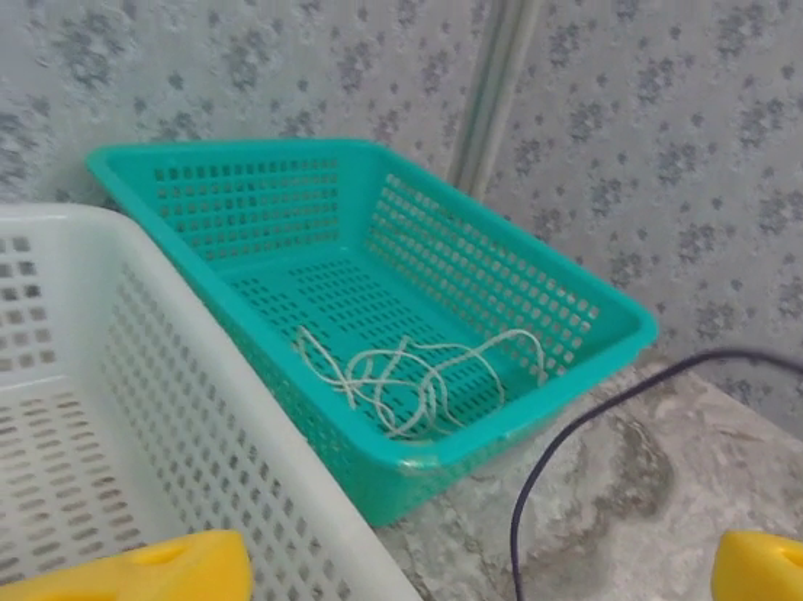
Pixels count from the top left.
**Question:** Would the white basket at pixel <189, 436> get closer to the centre if the camera's view shifted left?
**Answer:** Yes

**Question:** If you kept only the pixel columns with index above width / 2, would the part of the white basket at pixel <189, 436> still be visible?
**Answer:** No

